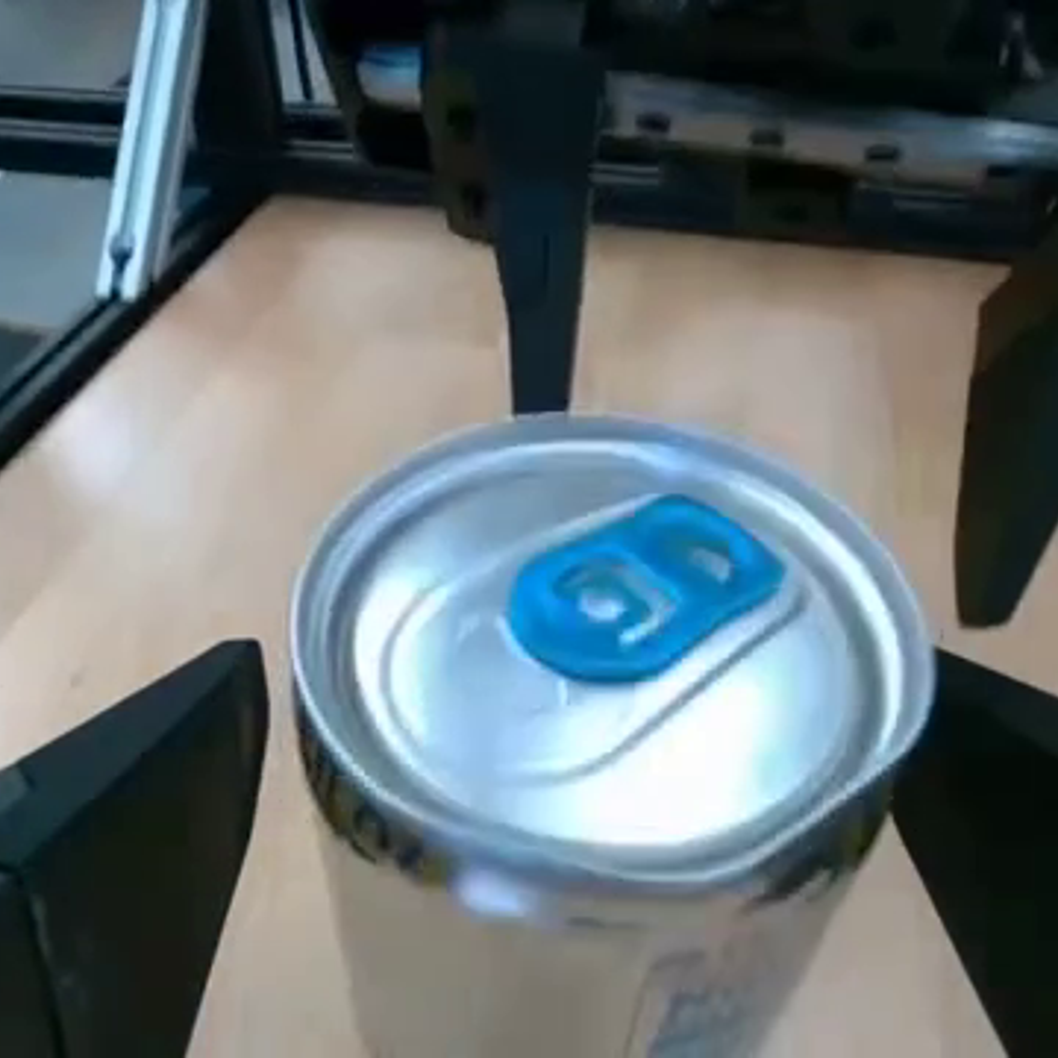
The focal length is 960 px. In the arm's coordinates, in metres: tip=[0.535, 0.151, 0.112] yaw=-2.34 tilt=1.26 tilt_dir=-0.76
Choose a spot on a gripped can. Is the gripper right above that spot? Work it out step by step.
Gripped can: pixel (618, 650)
Going straight down, the gripper lands at: (562, 691)
Gap right in the picture: about 0.002 m
Gap up in the picture: about -0.019 m, ignoring height (the point only appears above the landing spot because of the viewpoint)
Picture right, in the arm's axes = (cos(yaw), sin(yaw)) = (cos(-2.34), sin(-2.34)) = (-0.696, -0.718)
Picture up, in the arm's axes = (-sin(yaw), cos(yaw)) = (0.718, -0.696)
Move = gap right * picture right + gap up * picture up = 0.002 * (-0.696, -0.718) + (-0.019) * (0.718, -0.696) = (-0.015, 0.012) m
New position = tip + move = (0.535, 0.151) + (-0.015, 0.012) = (0.520, 0.163) m
Length of the move = sqrt((-0.015)^2 + 0.012^2) = 0.019 m
Lined up (within 0.02 m)? 0.019 < 0.02, so yes
